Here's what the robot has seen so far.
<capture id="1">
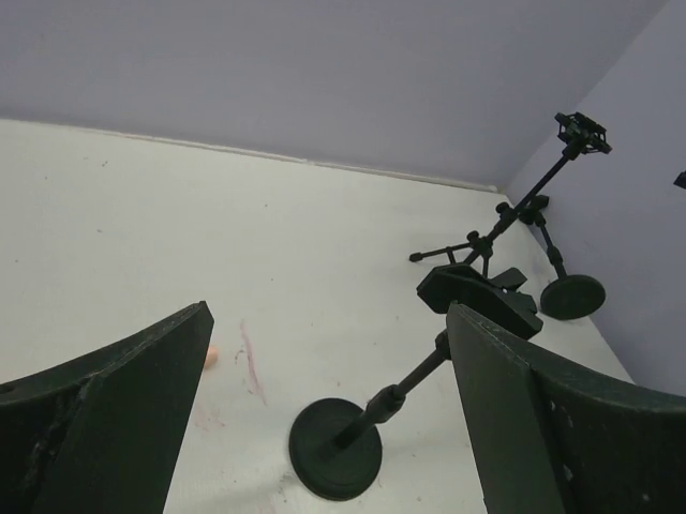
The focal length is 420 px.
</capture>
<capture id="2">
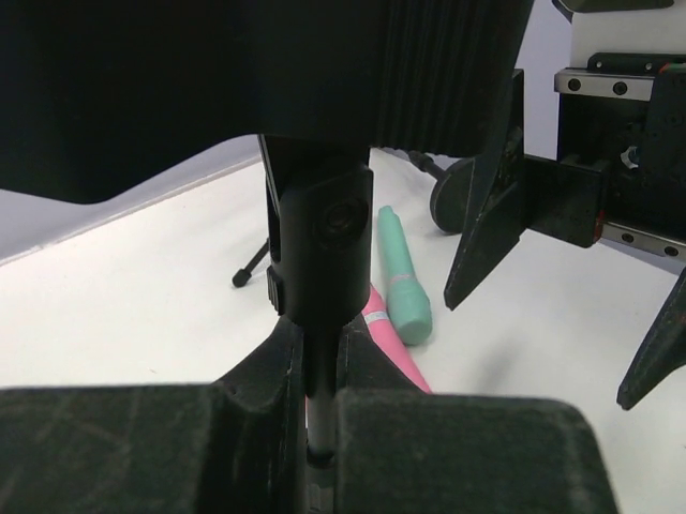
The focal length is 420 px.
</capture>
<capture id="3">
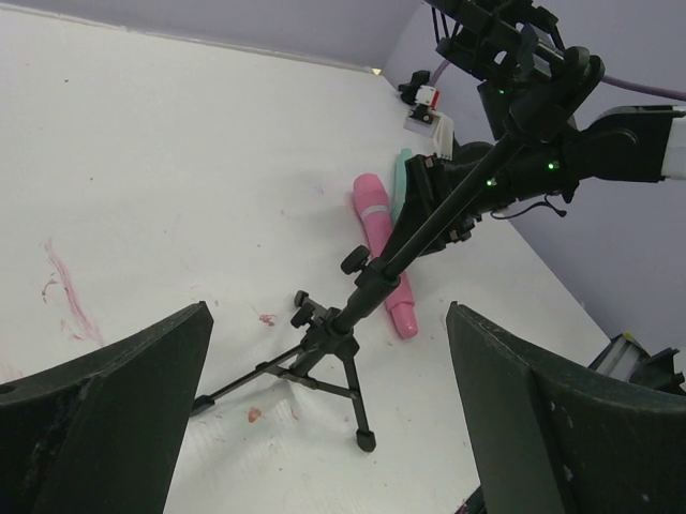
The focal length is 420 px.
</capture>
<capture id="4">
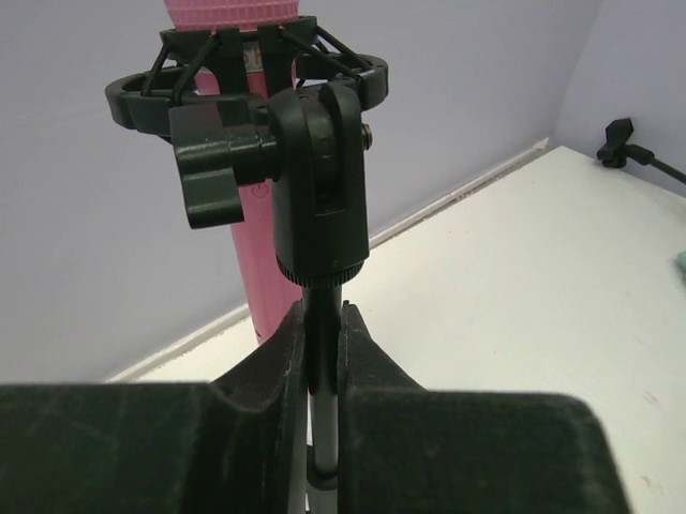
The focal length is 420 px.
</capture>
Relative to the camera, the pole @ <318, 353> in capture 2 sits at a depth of 10.3cm.
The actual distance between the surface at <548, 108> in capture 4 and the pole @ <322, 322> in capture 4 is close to 75.5cm.
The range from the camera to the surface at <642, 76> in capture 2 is 17.7cm.
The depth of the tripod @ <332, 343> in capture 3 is 30.5cm.
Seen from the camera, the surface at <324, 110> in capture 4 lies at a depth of 8.6cm.
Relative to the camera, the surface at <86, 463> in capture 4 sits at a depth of 3.0cm.
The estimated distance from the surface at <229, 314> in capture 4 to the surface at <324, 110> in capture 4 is 39.0cm.
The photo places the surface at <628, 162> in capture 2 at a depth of 20.7cm.
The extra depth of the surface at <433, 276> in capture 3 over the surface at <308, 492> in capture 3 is 25.0cm.
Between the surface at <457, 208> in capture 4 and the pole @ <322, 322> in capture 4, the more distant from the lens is the surface at <457, 208> in capture 4.
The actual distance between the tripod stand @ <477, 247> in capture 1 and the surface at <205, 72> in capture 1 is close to 51.4cm.
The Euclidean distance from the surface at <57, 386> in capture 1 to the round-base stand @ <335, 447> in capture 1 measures 43.2cm.
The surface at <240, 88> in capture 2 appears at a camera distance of 6.7cm.
